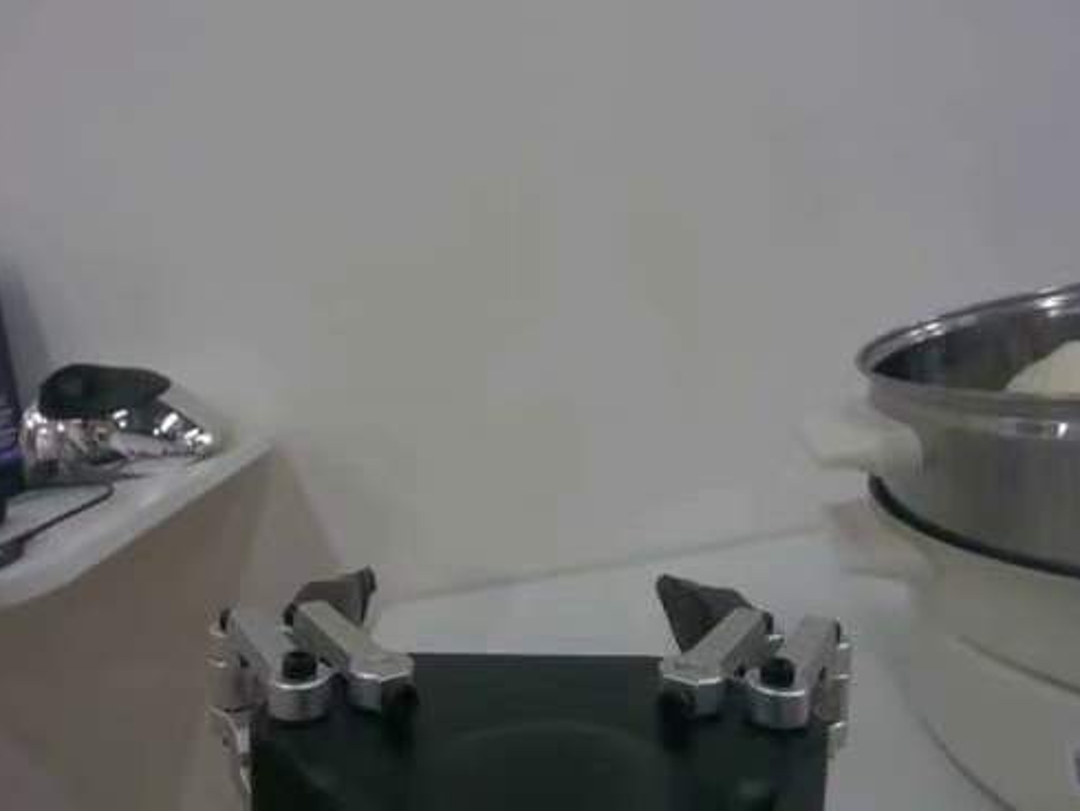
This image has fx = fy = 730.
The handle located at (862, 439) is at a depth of 13.3 in.
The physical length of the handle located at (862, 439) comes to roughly 2.3 in.
